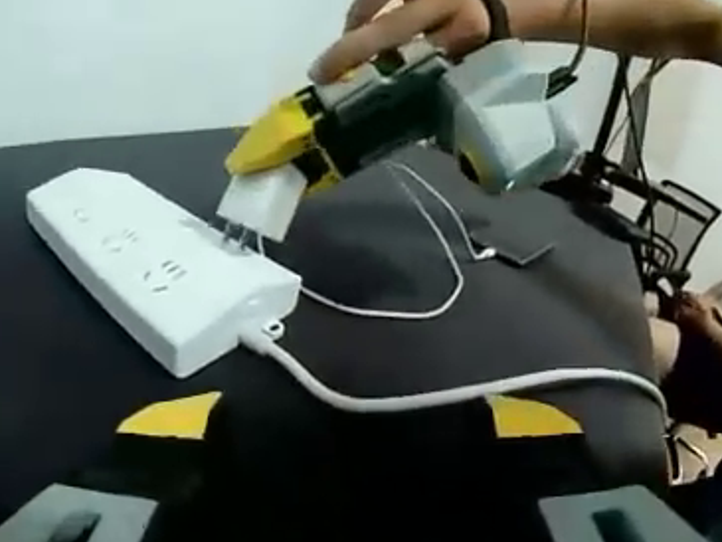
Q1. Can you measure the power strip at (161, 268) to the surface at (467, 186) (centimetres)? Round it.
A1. 59cm.

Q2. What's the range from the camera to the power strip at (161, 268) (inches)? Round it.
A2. 8in.

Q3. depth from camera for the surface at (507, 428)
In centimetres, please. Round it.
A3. 9cm.

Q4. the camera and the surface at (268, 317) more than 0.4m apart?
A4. No.

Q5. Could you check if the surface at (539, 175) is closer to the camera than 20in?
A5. Yes.

